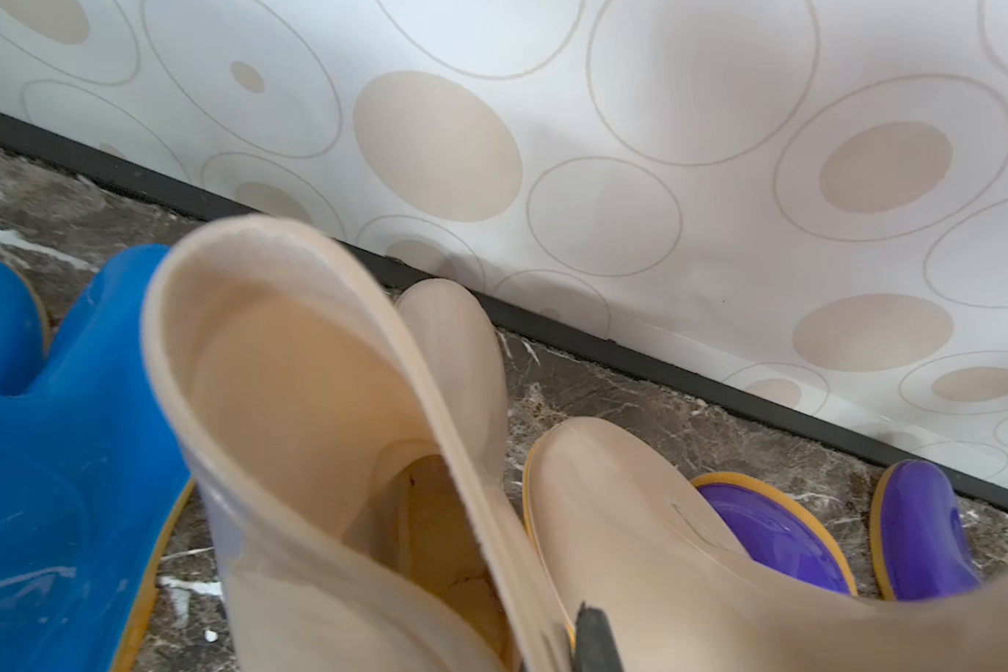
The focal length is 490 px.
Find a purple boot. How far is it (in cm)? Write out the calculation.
Location: (924, 563)
Edge pixels: (871, 546), (959, 519)
Apparent span = √((959 - 871)² + (546 - 519)²) = 92 px
Physical span ≈ 7.2 cm
Distance from the camera = focal length · physical span / apparent span = 490 · 7.2 / 92 = 38.3 cm
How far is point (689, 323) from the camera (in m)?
0.408
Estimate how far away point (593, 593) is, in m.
0.173
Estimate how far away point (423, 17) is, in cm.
23.5
